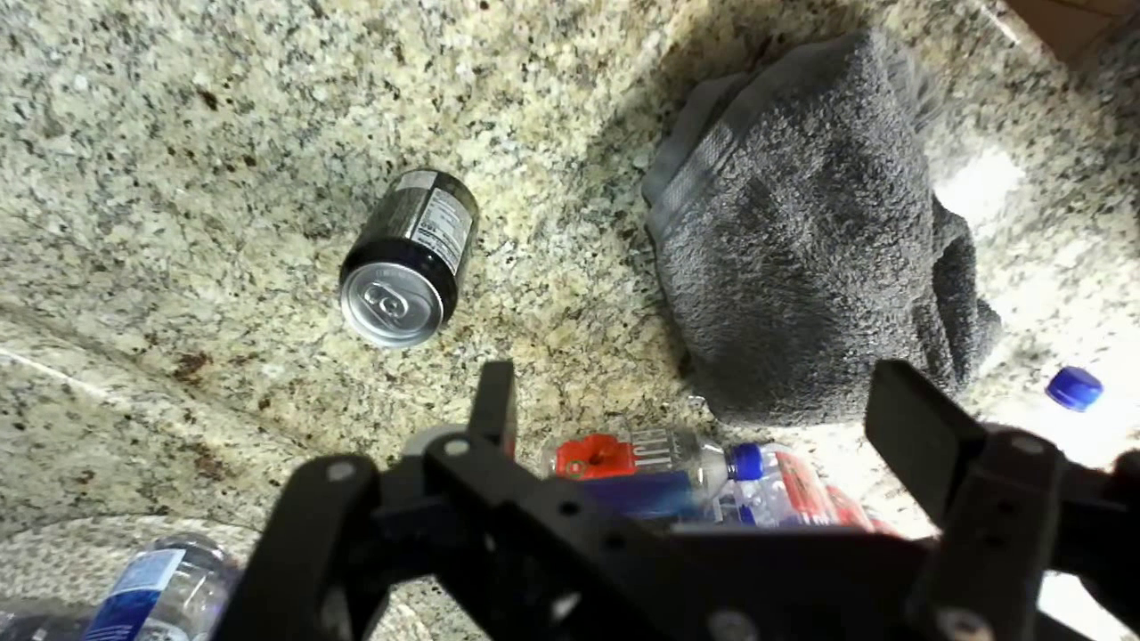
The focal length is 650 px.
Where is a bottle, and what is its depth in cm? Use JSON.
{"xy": [623, 466], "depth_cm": 51.0}
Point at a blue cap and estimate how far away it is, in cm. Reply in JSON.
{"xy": [1073, 388], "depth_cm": 49.0}
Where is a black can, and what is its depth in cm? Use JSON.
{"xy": [406, 257], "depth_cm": 33.8}
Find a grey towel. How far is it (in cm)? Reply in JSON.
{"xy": [801, 241], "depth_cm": 37.2}
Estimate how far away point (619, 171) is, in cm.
43.2
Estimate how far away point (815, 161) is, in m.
0.36
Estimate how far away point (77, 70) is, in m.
0.40
